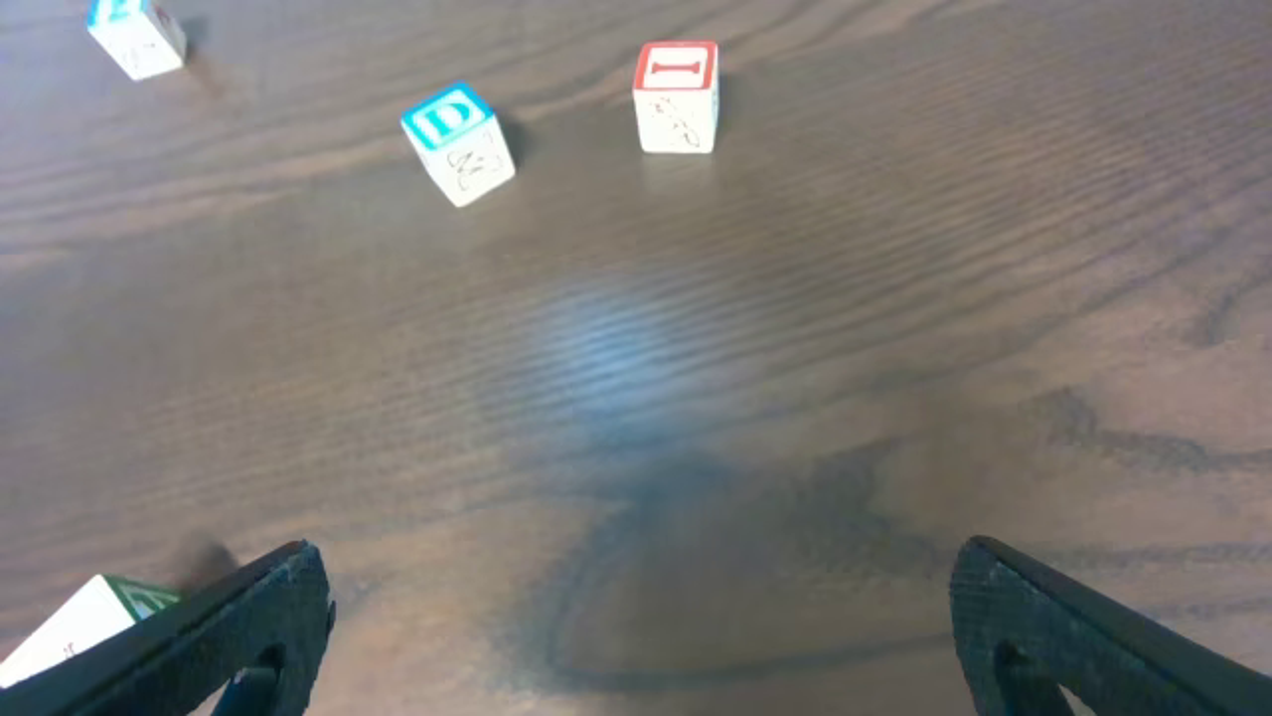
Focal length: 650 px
shallower of the blue-faced cube near 134,28 and the block near 448,122: block
